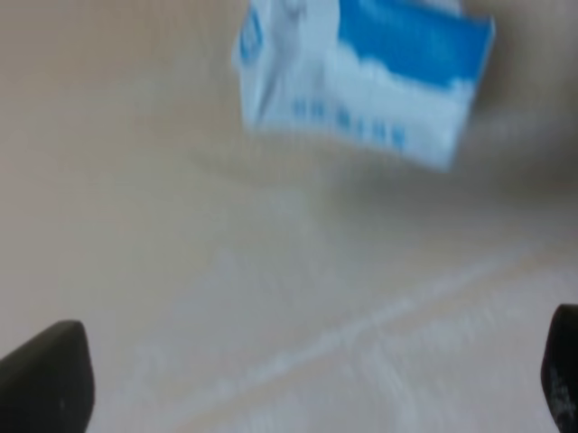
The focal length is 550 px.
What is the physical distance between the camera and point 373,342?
0.297 m

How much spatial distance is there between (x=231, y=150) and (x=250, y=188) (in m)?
0.022

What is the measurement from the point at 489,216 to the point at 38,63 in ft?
0.756

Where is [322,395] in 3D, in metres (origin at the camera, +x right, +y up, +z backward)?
(0.019, -0.101, -0.308)

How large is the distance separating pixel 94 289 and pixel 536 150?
0.235 metres

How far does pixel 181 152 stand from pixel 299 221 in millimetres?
68

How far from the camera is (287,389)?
0.308 m

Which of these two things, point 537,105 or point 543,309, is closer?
point 537,105

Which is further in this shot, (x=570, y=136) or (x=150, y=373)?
(x=150, y=373)

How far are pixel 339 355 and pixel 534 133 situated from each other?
151 millimetres

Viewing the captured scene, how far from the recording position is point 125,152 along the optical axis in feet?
0.895

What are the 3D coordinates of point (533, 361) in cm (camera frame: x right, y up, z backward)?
(13.1, -7.9, -29.6)

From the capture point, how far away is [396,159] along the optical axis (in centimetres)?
26.8

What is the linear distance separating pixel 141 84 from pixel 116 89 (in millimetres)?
13

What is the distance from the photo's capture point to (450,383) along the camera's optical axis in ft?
0.992

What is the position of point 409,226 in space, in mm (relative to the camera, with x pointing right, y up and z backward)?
(61, -6, -278)

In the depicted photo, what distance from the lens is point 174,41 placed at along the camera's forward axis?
0.843ft

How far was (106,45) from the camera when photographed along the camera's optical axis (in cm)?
25.9

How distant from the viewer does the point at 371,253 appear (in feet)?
0.928

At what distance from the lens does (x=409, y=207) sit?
275 mm

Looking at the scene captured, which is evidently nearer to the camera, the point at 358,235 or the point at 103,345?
the point at 358,235
